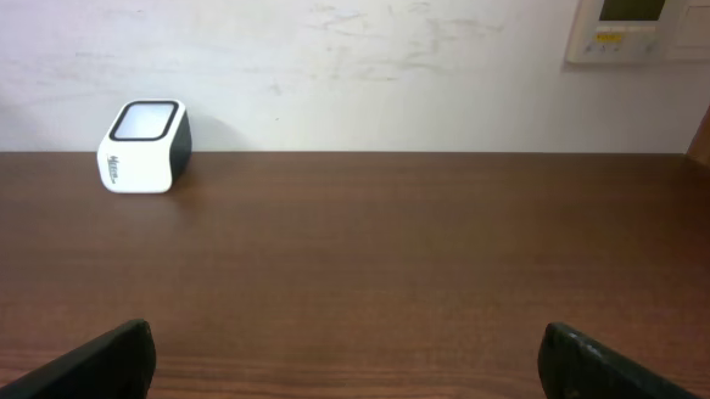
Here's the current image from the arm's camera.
Of point (93,281) and point (247,201), the shallower in depth is point (93,281).
Of point (113,206) and point (609,159), the camera is farther from point (609,159).
In terms of distance to the camera, between point (193,12) and point (38,327) the larger belongs to point (193,12).
From the viewpoint of this photo, point (380,133) is 62 centimetres away.
The real-world distance between point (93,281) and point (380,133) is approximately 43 centimetres.
From point (38,327) to point (247,201) it is 24 centimetres.
